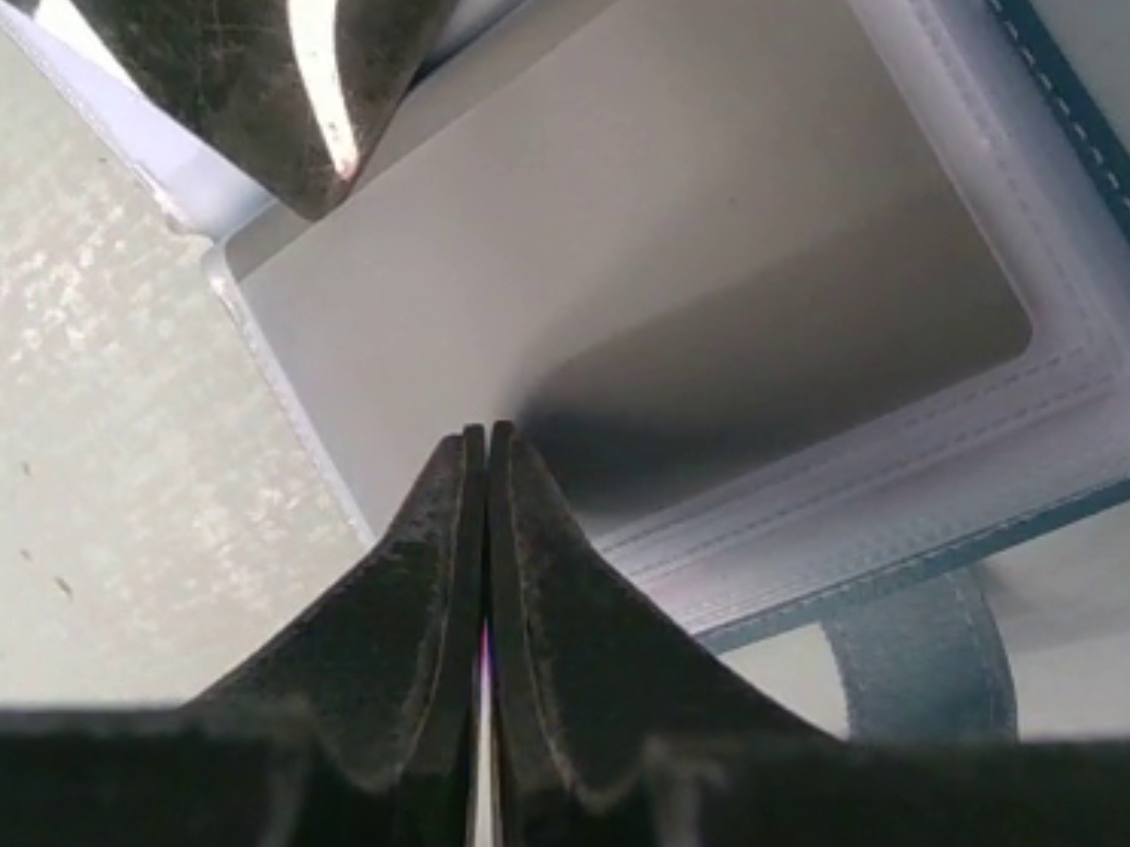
To grasp the grey card, what opening width is needed?
A) 1.1 in B) 3.8 in C) 6.9 in D) 2.1 in

D

Along the viewing direction, how far away is the grey card?
A) 9.5 in B) 5.3 in C) 1.7 in D) 3.0 in

B

